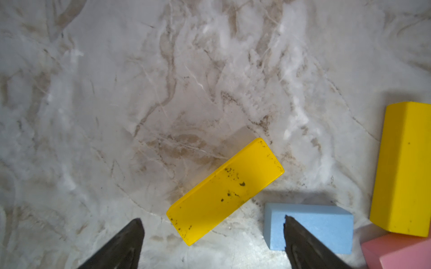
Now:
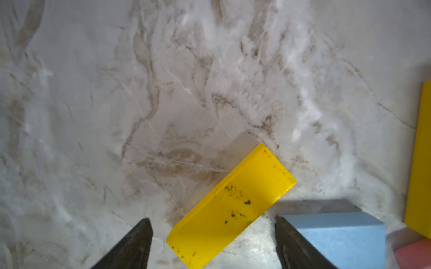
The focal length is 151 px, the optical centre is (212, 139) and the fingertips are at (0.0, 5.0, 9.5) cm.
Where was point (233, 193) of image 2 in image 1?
[231, 175]
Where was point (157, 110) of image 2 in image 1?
[172, 98]
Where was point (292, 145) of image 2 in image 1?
[283, 143]
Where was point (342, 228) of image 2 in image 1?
[319, 215]
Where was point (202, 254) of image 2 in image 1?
[197, 229]
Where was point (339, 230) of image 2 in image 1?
[316, 216]
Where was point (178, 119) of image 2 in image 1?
[189, 109]
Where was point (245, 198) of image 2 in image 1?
[241, 180]
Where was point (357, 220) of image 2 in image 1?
[332, 211]
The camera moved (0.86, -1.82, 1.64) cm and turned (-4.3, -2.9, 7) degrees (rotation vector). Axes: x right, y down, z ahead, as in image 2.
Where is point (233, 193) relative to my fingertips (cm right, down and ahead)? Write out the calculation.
Same point in image 1: (231, 175)
Lens distortion: small
Corrected for the turn = (231, 175) rotated by (4.3, 2.9, -7) degrees = (242, 160)
Disparity in y = 160 − 193 = -33 px
Pixels from centre = 160 − 139 = 21 px
Depth = (focal length × move down − pixels from centre × move ahead) / disparity = (151 × (-1.82) − 21 × 1.64) / (-33) = (-274.82 − 34.44) / (-33) = -309.26 / (-33) = 9.4 cm
Right of the camera ≈ 1.3 cm
Down from the camera ≈ 3.1 cm
Offset = (right, down, depth) − fingertips = (1.3, 3.1, 9.4) − (0.0, 5.0, 9.5) = (1.3, -1.9, -0.1) cm
Would closing now pinch that exact spot? maybe
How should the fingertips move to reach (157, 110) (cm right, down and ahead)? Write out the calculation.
Same point in image 1: (172, 98)
Lens distortion: small
Corrected for the turn = (172, 98) rotated by (4.3, 2.9, -7) degrees = (174, 91)
Disparity in y = 91 − 110 = -19 px
Pixels from centre = 91 − 139 = -48 px
Depth = (focal length × move down − pixels from centre × move ahead) / disparity = (151 × (-1.82) − (-48) × 1.64) / (-19) = (-274.82 − (-78.72)) / (-19) = -196.1 / (-19) = 10.3 cm
Right of the camera = (x − centre x) × depth / focal length = (157 − 212) × 10.3 / 151 = -3.8 cm
Down from the camera = (y − centre y) × depth / focal length = (110 − 139) × 10.3 / 151 = -2.0 cm
Offset = (right, down, depth) − fingertips = (-3.8, -2.0, 10.3) − (0.0, 5.0, 9.5) = (-3.8, -7.0, 0.8) cm
Would closing now pinch that exact spot? no
